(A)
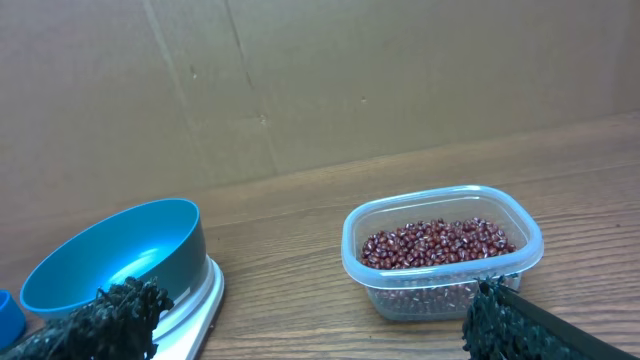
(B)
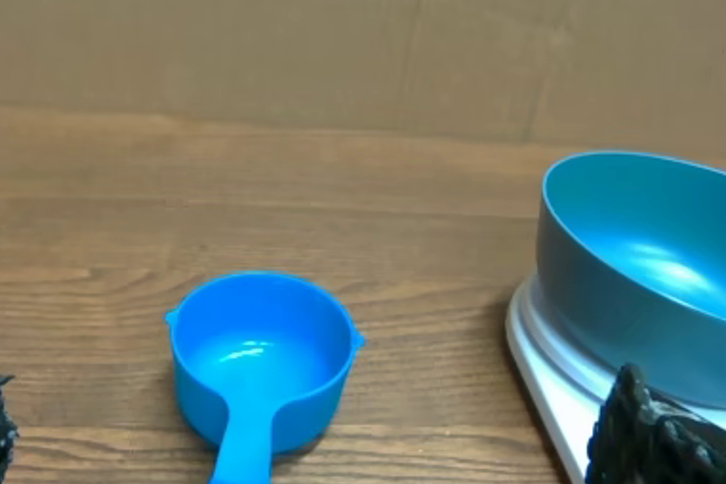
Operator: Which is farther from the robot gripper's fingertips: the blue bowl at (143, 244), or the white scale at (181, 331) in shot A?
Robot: the blue bowl
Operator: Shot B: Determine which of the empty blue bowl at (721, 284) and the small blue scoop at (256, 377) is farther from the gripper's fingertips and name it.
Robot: the empty blue bowl
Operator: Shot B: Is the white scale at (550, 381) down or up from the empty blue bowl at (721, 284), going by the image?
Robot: down
